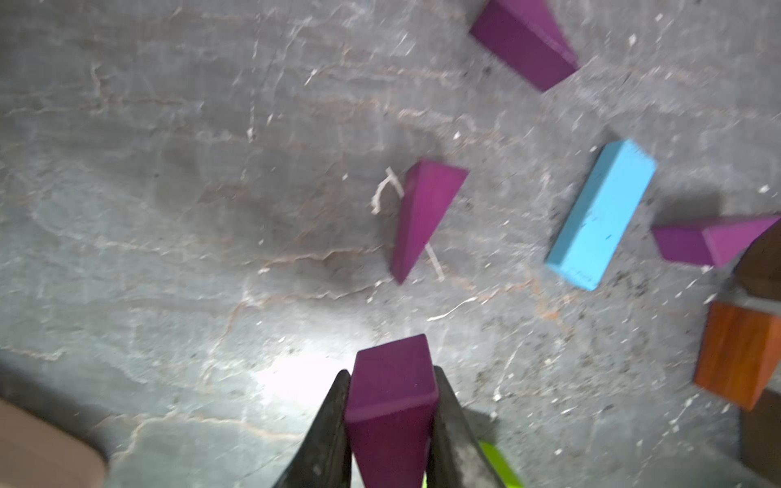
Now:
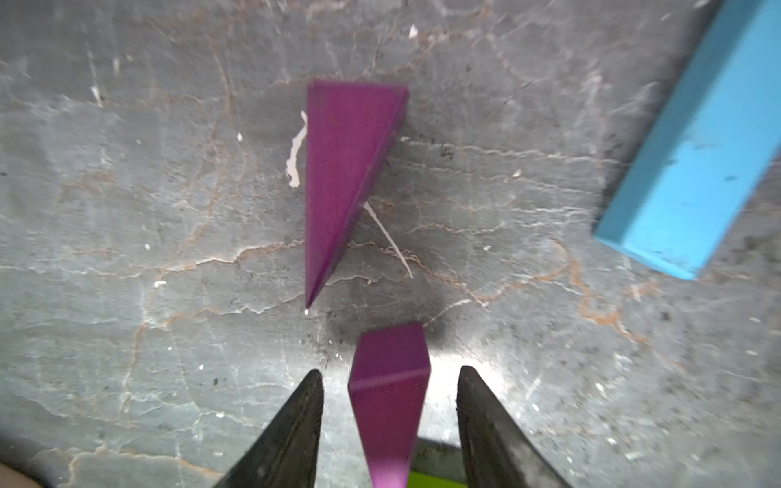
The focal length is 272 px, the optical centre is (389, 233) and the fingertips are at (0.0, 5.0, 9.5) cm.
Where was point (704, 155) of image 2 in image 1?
[596, 223]
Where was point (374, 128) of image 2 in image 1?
[450, 192]
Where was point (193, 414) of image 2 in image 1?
[265, 380]
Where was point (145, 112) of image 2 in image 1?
[282, 151]
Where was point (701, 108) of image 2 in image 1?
[594, 200]
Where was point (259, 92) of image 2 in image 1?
[363, 152]
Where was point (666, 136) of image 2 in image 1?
[580, 211]
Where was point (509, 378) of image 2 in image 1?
[496, 354]
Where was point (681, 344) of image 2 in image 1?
[590, 334]
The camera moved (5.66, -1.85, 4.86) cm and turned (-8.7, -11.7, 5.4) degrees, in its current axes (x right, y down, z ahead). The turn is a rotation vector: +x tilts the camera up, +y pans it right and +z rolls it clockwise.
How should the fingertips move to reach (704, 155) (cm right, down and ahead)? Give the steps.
In image 1: (596, 223)
Lens distortion: small
Corrected for the turn = (596, 223) rotated by (8.7, 11.7, -5.4) degrees = (705, 147)
Parallax in y = 147 − 155 = -8 px, too small to triangulate
Depth by eye ≈ 8.3 cm
Right of the camera ≈ 9.6 cm
Down from the camera ≈ -2.2 cm
From the fingertips = (right, down, depth) − fingertips = (9.6, -2.2, 8.3) − (0.0, 5.0, 9.5) = (9.6, -7.2, -1.2) cm
Would closing now pinch that exact spot? no
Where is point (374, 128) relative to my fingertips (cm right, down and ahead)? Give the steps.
In image 1: (450, 192)
Lens distortion: small
Corrected for the turn = (450, 192) rotated by (8.7, 11.7, -5.4) degrees = (509, 135)
Parallax in x = 509 − 374 = 135 px
Pixels from centre = 509 − 389 = 120 px
Depth = (focal length × move right − pixels from centre × move ahead) ÷ parallax = (272 × 5.66 − 120 × 4.86) ÷ 135 = (1539.52 − 583.2) ÷ 135 = 956.32 ÷ 135 = 7.1 cm
Right of the camera = (x − centre x) × depth ÷ focal length = (374 − 389) × 7.1 ÷ 272 = -0.4 cm
Down from the camera = (y − centre y) × depth ÷ focal length = (128 − 233) × 7.1 ÷ 272 = -2.7 cm
From the fingertips = (right, down, depth) − fingertips = (-0.4, -2.7, 7.1) − (0.0, 5.0, 9.5) = (-0.4, -7.7, -2.4) cm
Would closing now pinch that exact spot? no
